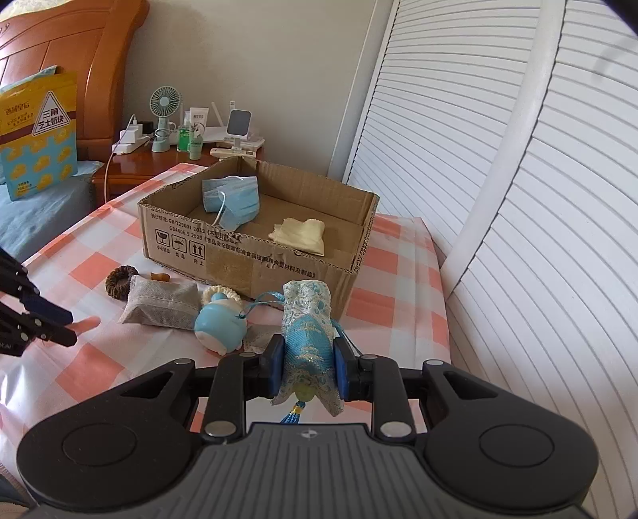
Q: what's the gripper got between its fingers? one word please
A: sachet
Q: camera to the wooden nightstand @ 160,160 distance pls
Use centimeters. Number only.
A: 71.6
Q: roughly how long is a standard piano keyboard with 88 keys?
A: it's about 1.2 metres long, or around 4 feet.
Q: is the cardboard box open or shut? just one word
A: open
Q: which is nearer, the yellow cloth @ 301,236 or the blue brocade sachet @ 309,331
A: blue brocade sachet
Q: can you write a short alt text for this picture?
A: a black robot gripper works over a checked tablecloth with a cardboard box and small items, next to a bed and white louvered doors.
